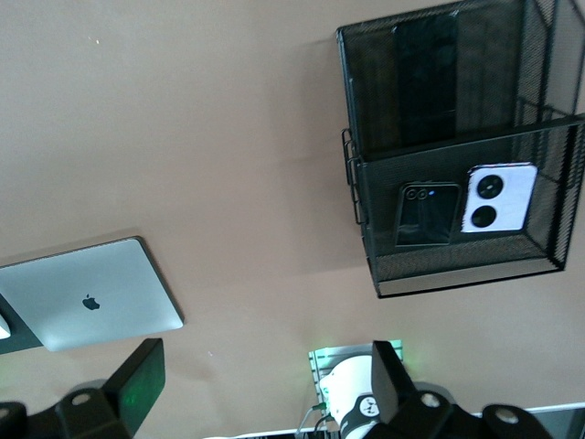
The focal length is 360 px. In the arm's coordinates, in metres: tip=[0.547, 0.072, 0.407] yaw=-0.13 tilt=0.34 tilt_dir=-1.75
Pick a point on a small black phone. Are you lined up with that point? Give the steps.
Small black phone: pixel (427, 203)
Going straight down, the gripper lands at: (288, 141)
Gap right in the picture ~ 0.169 m
Gap up in the picture ~ -0.042 m
Picture right, in the arm's axes = (cos(yaw), sin(yaw)) = (cos(-0.13), sin(-0.13)) = (0.992, -0.130)
Picture up, in the arm's axes = (-sin(yaw), cos(yaw)) = (0.130, 0.992)
Move = gap right * picture right + gap up * picture up = 0.169 * (0.992, -0.130) + (-0.042) * (0.130, 0.992) = (0.162, -0.064) m
Goal = tip + move = (0.547, 0.072) + (0.162, -0.064) = (0.709, 0.008) m
Distance to move = sqrt(0.162**2 + (-0.064)**2) = 0.174 m
Lined up (within 0.02 m)? 0.174 >= 0.02, so no
